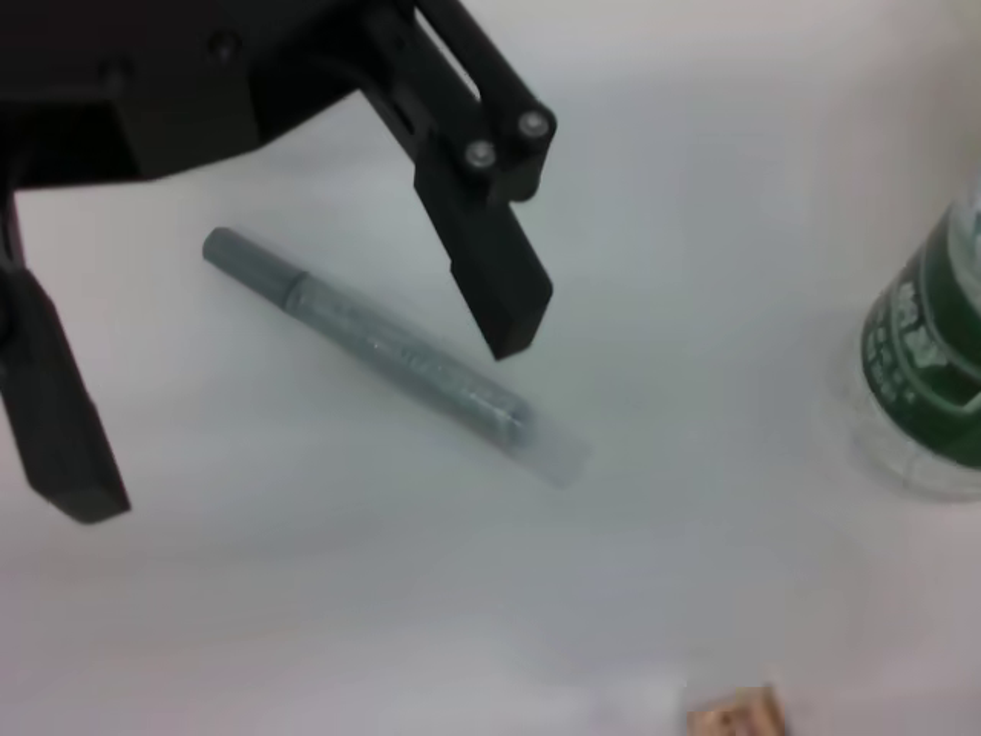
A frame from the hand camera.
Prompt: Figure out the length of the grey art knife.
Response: ~0.13 metres

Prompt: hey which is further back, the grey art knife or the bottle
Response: the grey art knife

